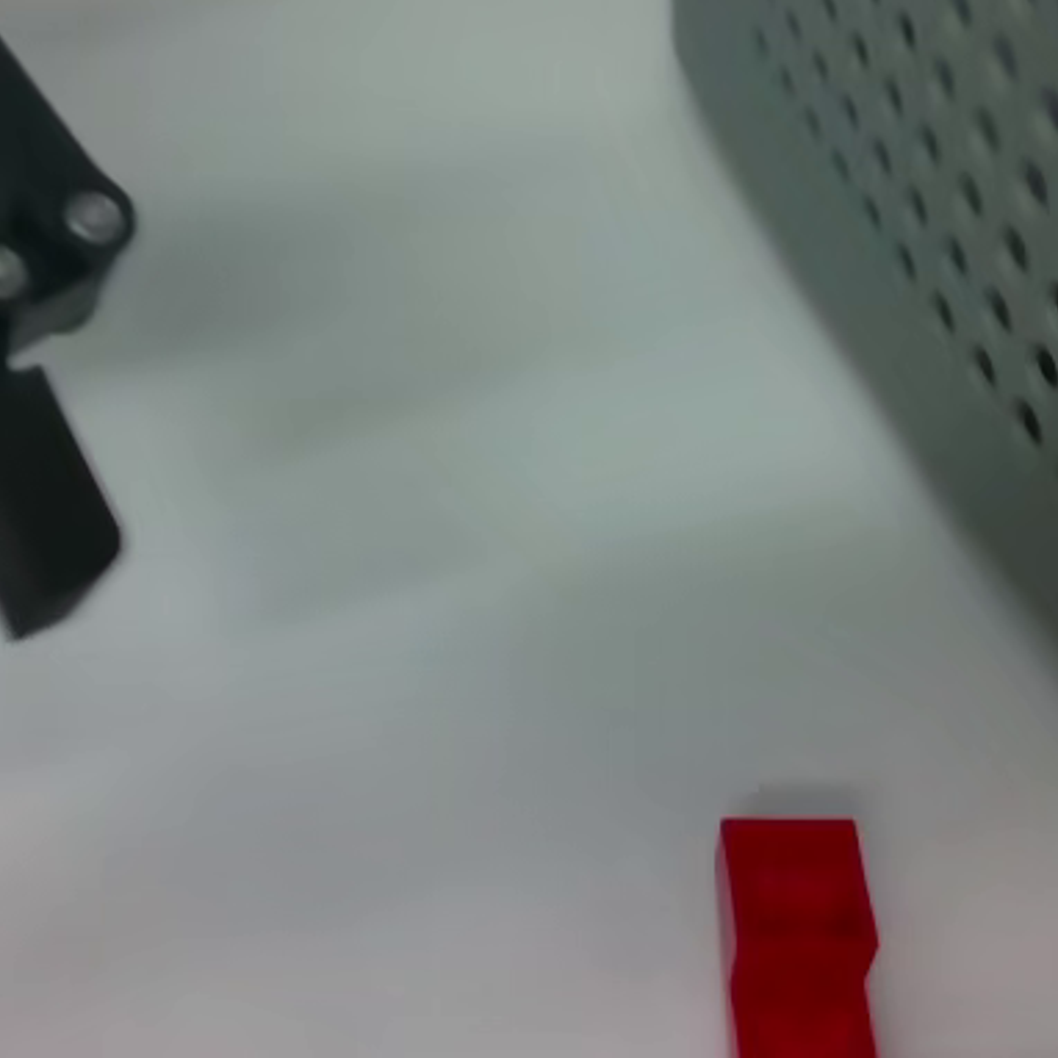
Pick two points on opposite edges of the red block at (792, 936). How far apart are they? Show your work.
Actual size ~ 1.8 cm
Edge pixels: (724, 936), (876, 936)
Apparent size = 876 - 724 = 152 px
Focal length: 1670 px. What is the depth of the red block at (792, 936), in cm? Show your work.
Distance = focal length * actual size / apparent size = 1670 * 1.8 / 152 = 19.8 cm
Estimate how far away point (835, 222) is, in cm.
25.5
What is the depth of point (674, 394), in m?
0.268
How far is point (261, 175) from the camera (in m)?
0.312
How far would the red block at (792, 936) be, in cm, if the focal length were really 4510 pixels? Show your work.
Distance = focal length * actual size / apparent size = 4510 * 1.8 / 152 = 53.4 cm
